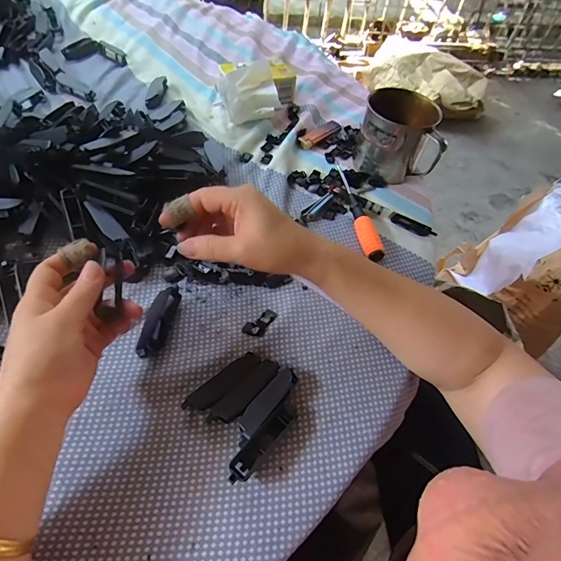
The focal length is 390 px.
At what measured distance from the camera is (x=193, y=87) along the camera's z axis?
0.625 m

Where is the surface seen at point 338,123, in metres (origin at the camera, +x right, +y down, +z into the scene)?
(0.089, -0.241, 0.594)

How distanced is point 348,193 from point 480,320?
0.730 ft

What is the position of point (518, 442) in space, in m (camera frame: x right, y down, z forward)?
(0.181, 0.123, 0.294)

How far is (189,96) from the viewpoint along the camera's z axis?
0.606 meters

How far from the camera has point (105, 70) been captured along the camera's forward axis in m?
0.630

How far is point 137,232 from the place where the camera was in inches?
15.60

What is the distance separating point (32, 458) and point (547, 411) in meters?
0.356

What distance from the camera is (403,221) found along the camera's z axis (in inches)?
18.82

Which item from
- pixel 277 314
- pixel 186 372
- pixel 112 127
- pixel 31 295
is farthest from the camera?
pixel 112 127

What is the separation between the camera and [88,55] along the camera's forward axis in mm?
650

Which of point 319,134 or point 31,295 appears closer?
point 31,295

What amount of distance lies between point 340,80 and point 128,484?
0.685 meters

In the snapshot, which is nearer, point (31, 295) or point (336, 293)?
point (31, 295)

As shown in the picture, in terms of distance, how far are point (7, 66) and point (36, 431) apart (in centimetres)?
63.3

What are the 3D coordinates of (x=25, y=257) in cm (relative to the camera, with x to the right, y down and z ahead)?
(-26.3, -2.3, 39.9)

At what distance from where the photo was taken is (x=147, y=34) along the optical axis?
714 mm

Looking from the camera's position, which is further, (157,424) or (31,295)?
(157,424)

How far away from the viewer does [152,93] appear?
59.4 cm

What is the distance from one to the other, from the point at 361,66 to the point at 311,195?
2407mm

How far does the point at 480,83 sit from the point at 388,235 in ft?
7.888

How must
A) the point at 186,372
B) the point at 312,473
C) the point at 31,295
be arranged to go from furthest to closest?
the point at 186,372, the point at 312,473, the point at 31,295

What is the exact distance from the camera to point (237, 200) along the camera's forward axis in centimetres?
30.0
